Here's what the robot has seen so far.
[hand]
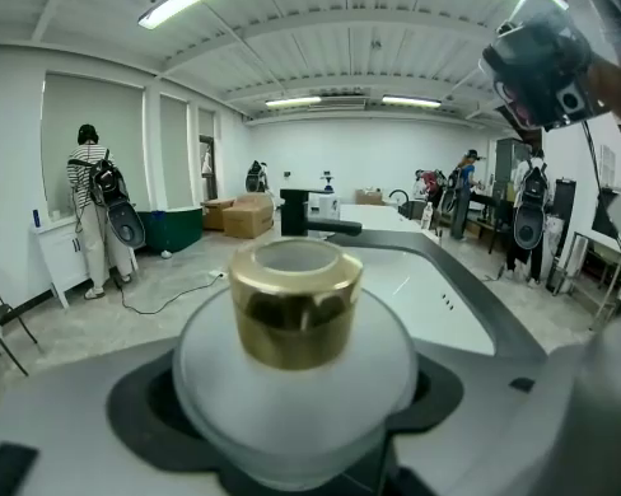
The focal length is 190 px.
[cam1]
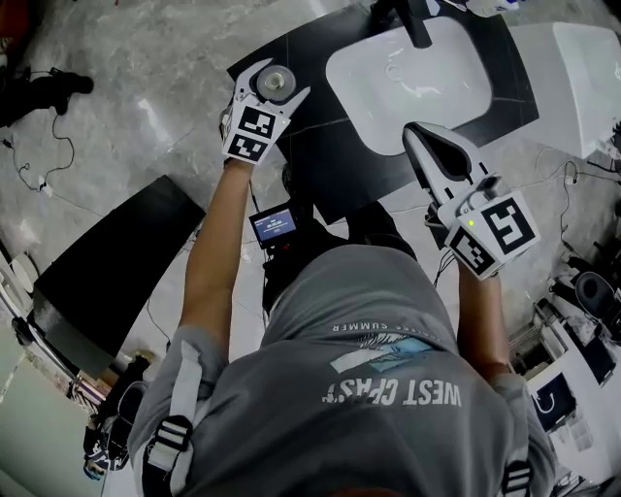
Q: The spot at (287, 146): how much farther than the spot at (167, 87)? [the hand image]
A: around 2.52 m
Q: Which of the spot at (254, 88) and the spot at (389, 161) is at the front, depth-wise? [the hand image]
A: the spot at (254, 88)
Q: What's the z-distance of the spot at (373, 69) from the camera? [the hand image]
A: around 2.43 m
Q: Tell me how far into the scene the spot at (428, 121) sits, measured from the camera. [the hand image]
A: around 3.83 m
